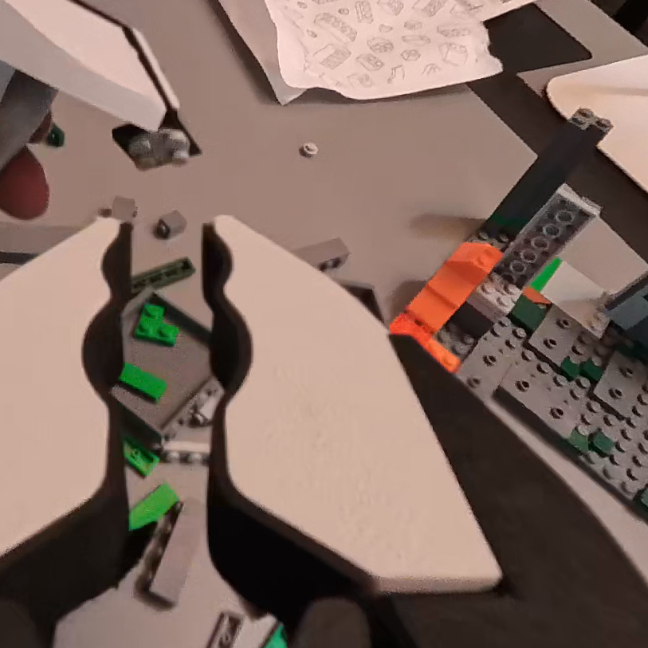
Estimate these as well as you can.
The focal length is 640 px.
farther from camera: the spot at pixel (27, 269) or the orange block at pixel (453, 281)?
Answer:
The orange block at pixel (453, 281).
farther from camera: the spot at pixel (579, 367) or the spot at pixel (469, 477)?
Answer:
The spot at pixel (579, 367).
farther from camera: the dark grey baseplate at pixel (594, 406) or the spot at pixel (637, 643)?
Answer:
The dark grey baseplate at pixel (594, 406).
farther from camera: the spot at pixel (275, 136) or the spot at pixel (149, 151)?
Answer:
The spot at pixel (275, 136).
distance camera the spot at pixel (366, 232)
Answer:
330 mm.
